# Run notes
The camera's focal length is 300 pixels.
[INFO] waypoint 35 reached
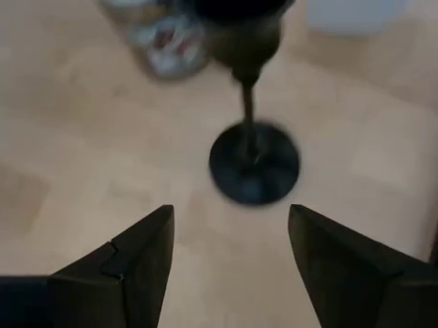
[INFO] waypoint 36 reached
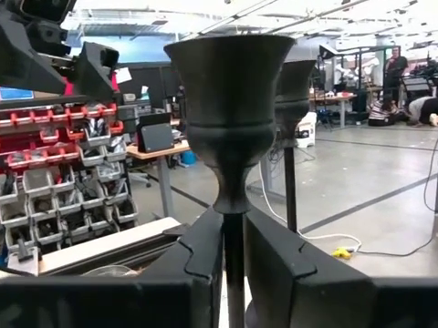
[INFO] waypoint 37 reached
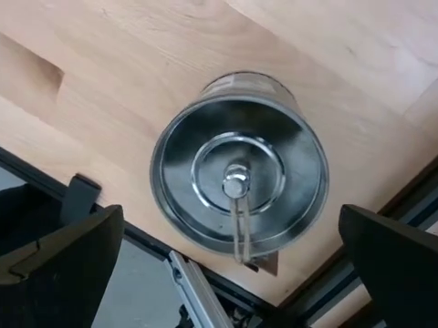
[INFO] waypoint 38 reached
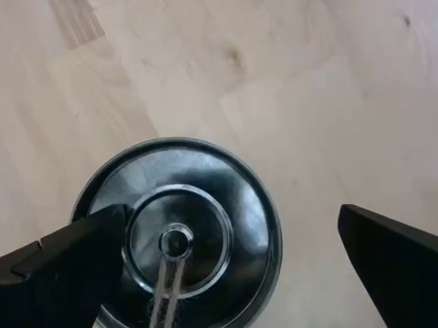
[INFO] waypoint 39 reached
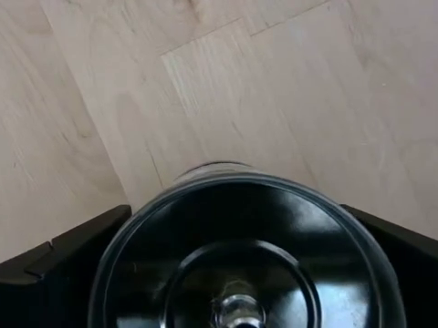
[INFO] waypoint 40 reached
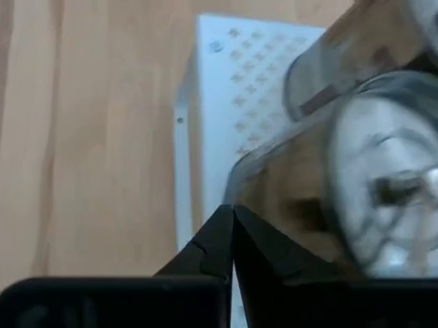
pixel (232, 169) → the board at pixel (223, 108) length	3.7cm.
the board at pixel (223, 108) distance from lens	17.5cm.
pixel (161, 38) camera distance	32.7cm.
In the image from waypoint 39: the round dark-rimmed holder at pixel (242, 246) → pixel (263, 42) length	12.0cm.
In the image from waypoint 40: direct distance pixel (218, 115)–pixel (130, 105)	16.0cm.
